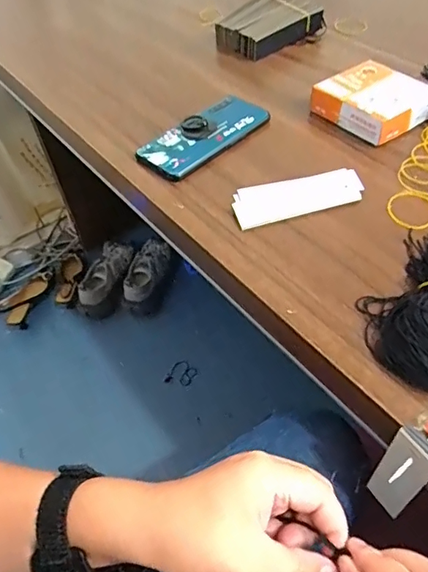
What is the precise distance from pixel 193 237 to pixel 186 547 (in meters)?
0.283

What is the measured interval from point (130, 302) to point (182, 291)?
0.479ft

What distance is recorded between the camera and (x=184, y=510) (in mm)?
262

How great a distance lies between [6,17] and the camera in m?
1.044

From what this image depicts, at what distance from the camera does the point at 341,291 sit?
1.339 ft

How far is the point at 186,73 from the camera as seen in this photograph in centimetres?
68.1

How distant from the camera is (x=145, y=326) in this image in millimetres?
1296

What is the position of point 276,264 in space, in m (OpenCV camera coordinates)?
(0.057, -0.020, 0.436)

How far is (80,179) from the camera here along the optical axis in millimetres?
1361

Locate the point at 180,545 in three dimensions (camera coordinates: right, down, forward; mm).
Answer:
(-18, 137, 254)

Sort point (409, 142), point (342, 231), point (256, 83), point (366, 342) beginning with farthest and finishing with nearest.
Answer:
point (256, 83) → point (409, 142) → point (342, 231) → point (366, 342)

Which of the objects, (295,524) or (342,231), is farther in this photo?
(342,231)

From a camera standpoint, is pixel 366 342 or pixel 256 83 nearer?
pixel 366 342

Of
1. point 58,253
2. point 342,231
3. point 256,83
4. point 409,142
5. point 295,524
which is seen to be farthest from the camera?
point 58,253

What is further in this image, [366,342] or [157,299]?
[157,299]

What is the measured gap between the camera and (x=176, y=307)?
1279mm

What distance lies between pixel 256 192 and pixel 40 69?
101.0cm

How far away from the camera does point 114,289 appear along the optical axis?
4.298 feet

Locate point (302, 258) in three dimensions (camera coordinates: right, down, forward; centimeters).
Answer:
(8.1, -2.5, 43.5)

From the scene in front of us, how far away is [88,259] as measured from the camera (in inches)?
58.78

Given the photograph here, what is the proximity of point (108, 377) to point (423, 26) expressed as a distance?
115.3 cm

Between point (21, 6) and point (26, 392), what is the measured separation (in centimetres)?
92.6

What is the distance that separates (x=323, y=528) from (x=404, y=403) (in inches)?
4.59
